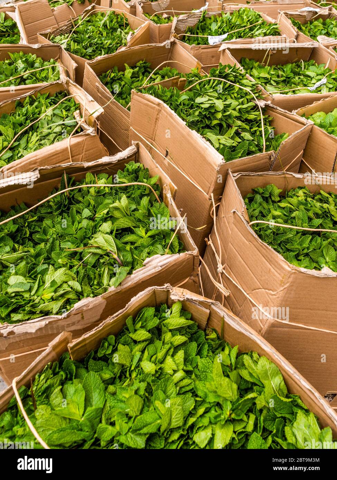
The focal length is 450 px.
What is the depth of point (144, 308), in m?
1.025
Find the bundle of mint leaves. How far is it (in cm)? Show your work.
Position in the image: (222, 111)
Endpoints: (152, 85), (279, 146)
Size in pixels = sqrt((279 - 152)^2 + (146 - 85)^2) = 141 px
Actual size: about 42.1 cm
Depth = focal length * actual size / size in pixels = 450 * 42.1 / 141 = 134.4 cm
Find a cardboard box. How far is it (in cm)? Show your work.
Position in the image: (205, 159)
Endpoints: (130, 138), (298, 164)
Size in pixels = sqrt((298 - 130)^2 + (164 - 138)^2) = 170 px
Actual size: about 49.9 cm
Depth = focal length * actual size / size in pixels = 450 * 49.9 / 170 = 132.1 cm
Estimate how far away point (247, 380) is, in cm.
96.2
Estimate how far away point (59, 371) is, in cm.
95.2
